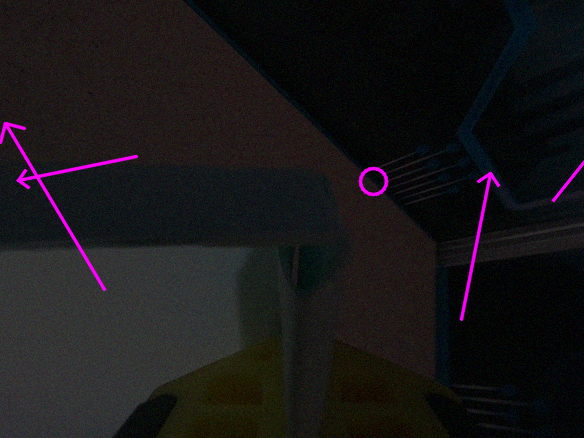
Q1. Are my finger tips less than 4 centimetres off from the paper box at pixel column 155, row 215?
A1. Nope

